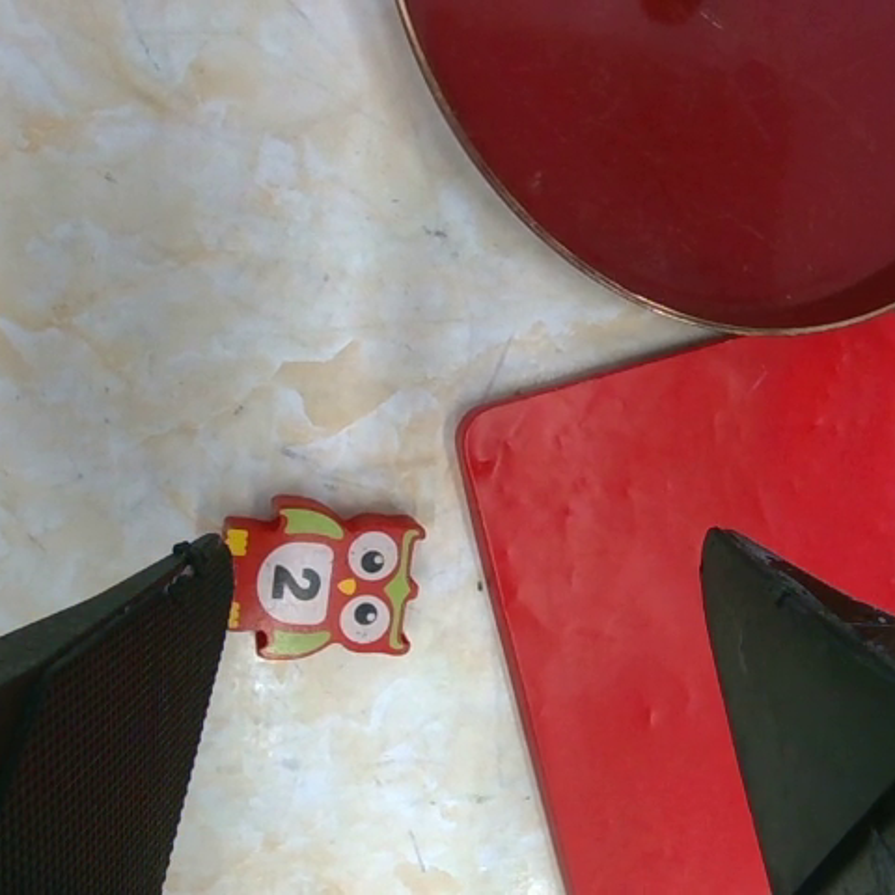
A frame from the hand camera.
Looking down the gripper's axis, the fingertips are behind the small red owl tile at x=323, y=582 by 63 mm.
Taken left-right from the claw, the red board at x=746, y=437 is located 115 mm right.
For alignment with the small red owl tile at x=323, y=582, the direction of travel is left.
Ignoring sideways offset, the red board at x=746, y=437 is ahead of the fingertips along the tool axis by 136 mm.
